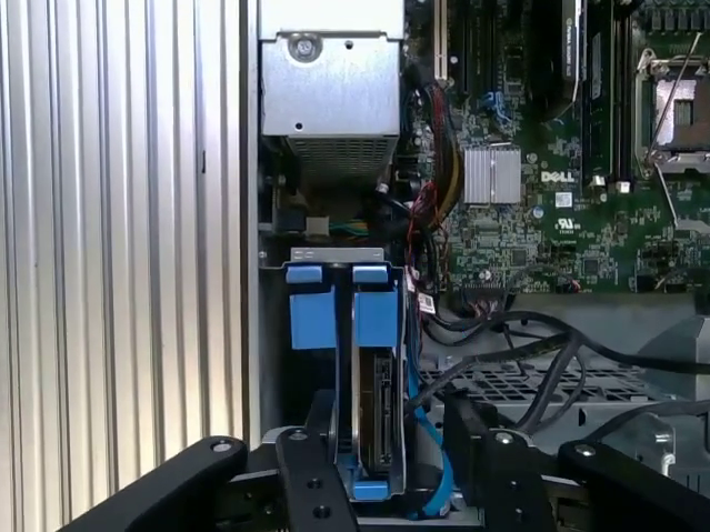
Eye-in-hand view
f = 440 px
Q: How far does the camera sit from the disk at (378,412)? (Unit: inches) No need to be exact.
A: roughly 8 in
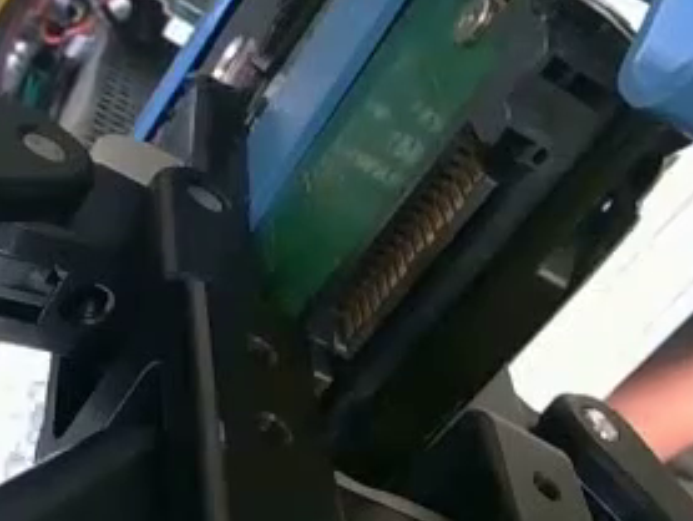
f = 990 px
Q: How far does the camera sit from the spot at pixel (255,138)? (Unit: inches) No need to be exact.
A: roughly 5 in
